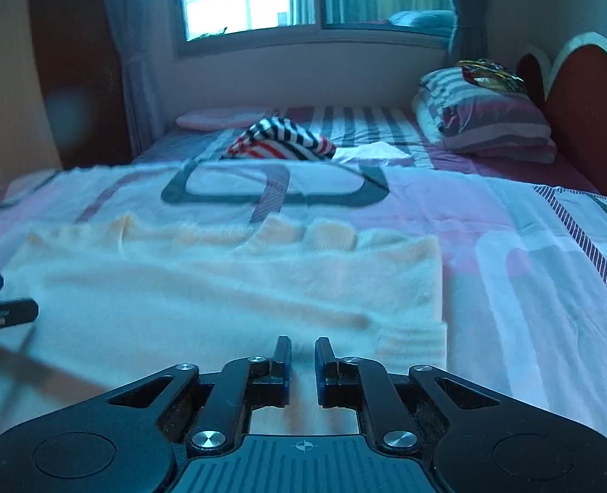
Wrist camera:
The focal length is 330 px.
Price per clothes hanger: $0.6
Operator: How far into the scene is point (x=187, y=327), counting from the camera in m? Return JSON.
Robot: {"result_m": 0.191}
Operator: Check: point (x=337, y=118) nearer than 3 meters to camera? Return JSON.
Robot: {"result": true}
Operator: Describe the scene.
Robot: A bedroom is seen from behind a gripper, with a pale garment or cloth lying on a patterned bedsheet in front. Farther back is a bed with striped bedding and pillows. A window with curtains is on the back wall.
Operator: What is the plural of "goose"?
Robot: Geese
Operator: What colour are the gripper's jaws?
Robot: The gripper's jaws are black.
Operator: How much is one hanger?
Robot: $0.6
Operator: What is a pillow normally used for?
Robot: Resting the head
